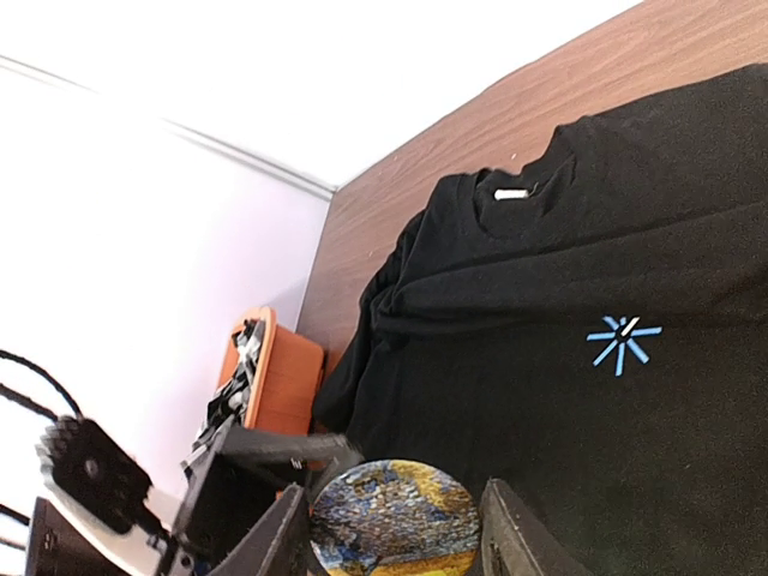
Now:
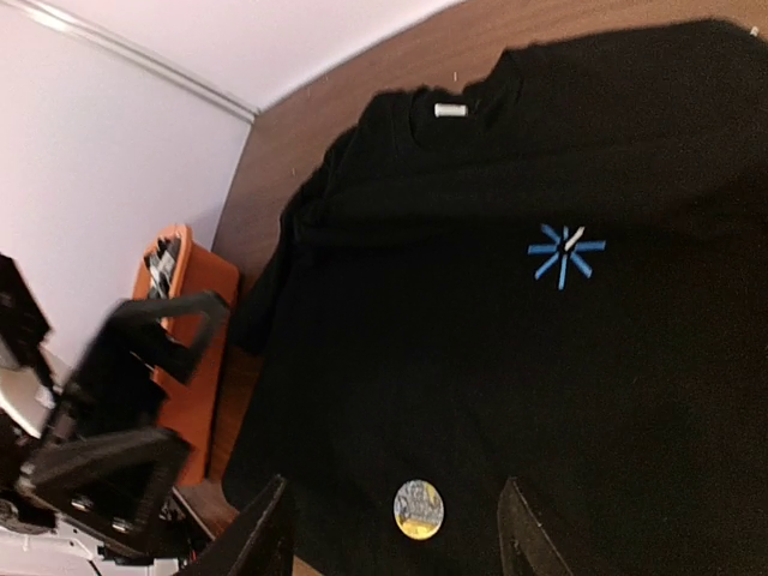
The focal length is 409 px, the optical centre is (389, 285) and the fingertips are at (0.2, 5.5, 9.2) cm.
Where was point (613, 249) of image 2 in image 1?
[669, 334]
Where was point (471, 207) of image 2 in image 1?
[531, 297]
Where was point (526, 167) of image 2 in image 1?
[582, 254]
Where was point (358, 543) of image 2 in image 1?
out of view
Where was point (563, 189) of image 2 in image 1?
[617, 276]
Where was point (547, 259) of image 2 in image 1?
[606, 346]
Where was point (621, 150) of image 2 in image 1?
[672, 230]
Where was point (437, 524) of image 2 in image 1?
out of view
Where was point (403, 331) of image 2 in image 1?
[472, 416]
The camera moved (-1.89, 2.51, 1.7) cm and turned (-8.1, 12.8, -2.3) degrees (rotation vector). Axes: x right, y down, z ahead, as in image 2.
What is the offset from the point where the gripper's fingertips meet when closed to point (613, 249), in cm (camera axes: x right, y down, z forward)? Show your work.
Match in image 1: (669, 334)
Lens distortion: too large to triangulate
Depth by eye ~ 22.4 cm
Right of the camera ~ 13.7 cm
Down from the camera ~ -2.2 cm
Offset = (right, down, depth) - fingertips = (13.7, -2.2, 22.4) - (0.2, 5.5, 9.2) = (13.5, -7.7, 13.2) cm
Between the fingers? no
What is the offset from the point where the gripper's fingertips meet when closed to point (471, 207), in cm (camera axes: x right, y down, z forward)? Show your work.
Match in image 1: (531, 297)
Lens distortion: too large to triangulate
Depth by eye ~ 27.4 cm
Right of the camera ~ 5.6 cm
Down from the camera ~ -5.4 cm
Offset = (right, down, depth) - fingertips = (5.6, -5.4, 27.4) - (0.2, 5.5, 9.2) = (5.4, -10.9, 18.2) cm
Between the fingers? no
